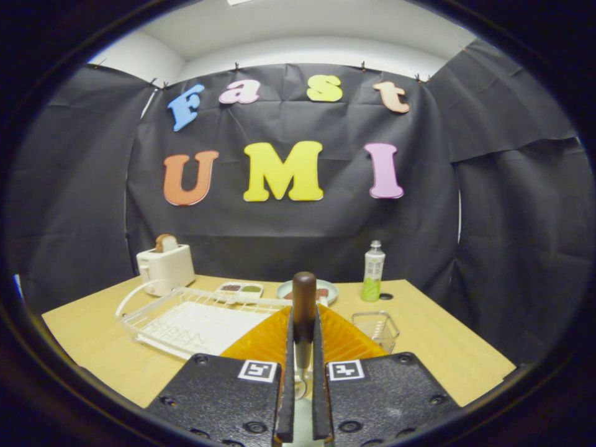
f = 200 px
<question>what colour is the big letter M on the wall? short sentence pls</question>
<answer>The letter M is yellow.</answer>
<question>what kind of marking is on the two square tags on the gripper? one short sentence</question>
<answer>They have black and white blocky fiducial-style patterns.</answer>
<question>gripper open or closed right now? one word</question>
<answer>Closed</answer>
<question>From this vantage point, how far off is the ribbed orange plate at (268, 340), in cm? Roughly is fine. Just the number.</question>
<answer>8</answer>
